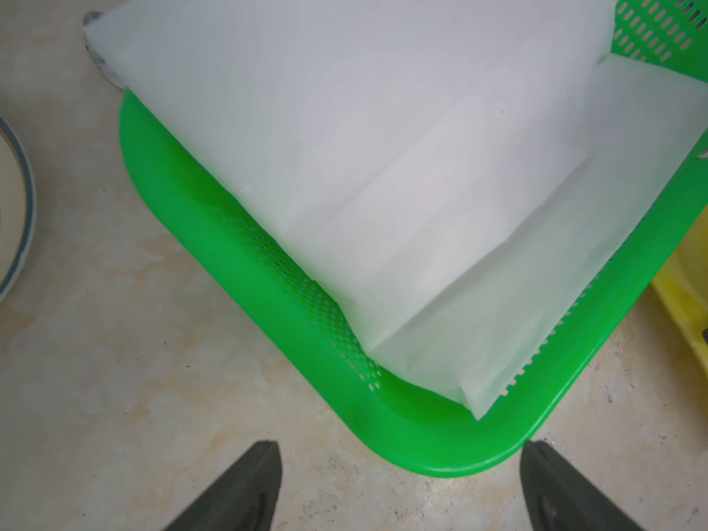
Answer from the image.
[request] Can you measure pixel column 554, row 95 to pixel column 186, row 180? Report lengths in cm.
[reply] roughly 22.5 cm
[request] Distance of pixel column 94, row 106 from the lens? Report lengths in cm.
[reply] roughly 26.5 cm
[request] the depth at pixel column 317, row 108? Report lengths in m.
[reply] roughly 0.144 m
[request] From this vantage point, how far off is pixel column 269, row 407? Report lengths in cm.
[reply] roughly 22.4 cm
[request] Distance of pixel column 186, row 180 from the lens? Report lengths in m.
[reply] roughly 0.154 m
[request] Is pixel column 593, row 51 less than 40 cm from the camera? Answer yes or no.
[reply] yes
